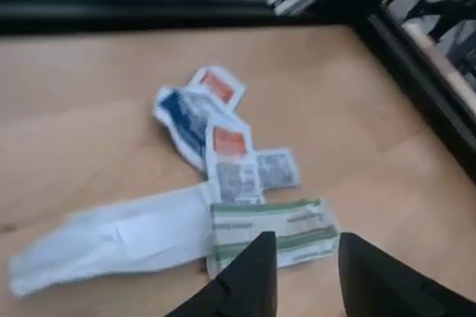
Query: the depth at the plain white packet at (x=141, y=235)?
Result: It's roughly 5.9 inches from the lens.
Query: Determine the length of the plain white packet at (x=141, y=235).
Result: 3.1 inches end to end.
